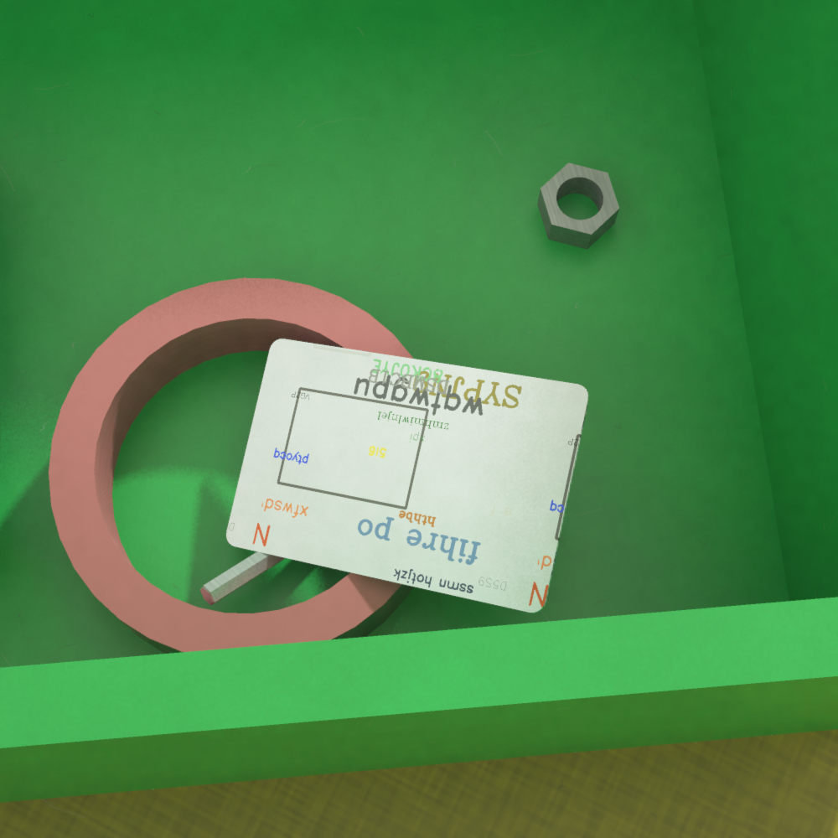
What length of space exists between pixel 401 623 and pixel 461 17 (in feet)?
0.585

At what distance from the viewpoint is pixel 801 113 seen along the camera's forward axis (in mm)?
342

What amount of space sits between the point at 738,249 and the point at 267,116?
5.41 inches

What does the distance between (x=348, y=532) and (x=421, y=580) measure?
0.023 m

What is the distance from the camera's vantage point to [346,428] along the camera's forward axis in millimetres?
369

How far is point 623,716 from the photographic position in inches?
11.79

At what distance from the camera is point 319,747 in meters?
0.305

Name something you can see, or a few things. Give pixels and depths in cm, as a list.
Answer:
- card (410, 471): 36.0 cm

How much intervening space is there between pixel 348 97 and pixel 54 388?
0.384 ft

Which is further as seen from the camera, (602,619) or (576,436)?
(576,436)

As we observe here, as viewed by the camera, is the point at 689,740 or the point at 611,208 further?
the point at 611,208

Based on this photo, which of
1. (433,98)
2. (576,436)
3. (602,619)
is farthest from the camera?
(433,98)

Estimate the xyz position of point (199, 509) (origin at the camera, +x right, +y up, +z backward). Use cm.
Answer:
(-5.8, -2.4, -39.0)

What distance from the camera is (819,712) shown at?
0.328 metres

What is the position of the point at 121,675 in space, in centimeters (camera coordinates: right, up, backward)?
(-5.2, -4.5, -26.1)

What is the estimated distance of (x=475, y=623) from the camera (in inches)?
15.05

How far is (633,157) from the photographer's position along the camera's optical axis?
1.386 ft

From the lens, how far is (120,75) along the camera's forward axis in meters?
0.429
